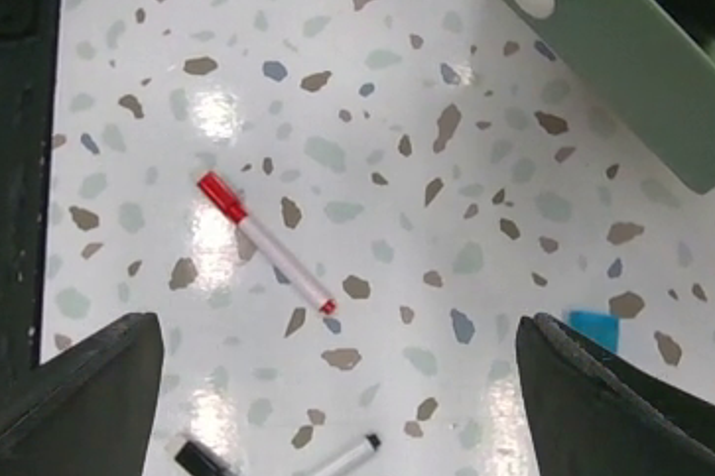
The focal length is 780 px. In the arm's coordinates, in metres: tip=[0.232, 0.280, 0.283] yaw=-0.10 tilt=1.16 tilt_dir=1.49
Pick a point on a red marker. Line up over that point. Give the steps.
Red marker: pixel (219, 193)
Where the gripper would land: (369, 418)
Offset right in the image ≈ -0.082 m
Offset up in the image ≈ 0.122 m
Image right, in the arm's axes = (cos(yaw), sin(yaw)) = (cos(-0.10), sin(-0.10)) = (0.995, -0.100)
Image up, in the arm's axes = (-sin(yaw), cos(yaw)) = (0.100, 0.995)
Move = offset right × image right + offset up × image up = -0.082 × (0.995, -0.100) + 0.122 × (0.100, 0.995) = (-0.069, 0.130) m
Target = tip + move = (0.232, 0.280) + (-0.069, 0.130) = (0.163, 0.410) m
Length of the move = √((-0.069)² + 0.130²) = 0.147 m
Lined up before moving (within 0.02 m)? 0.147 ≥ 0.02, so no
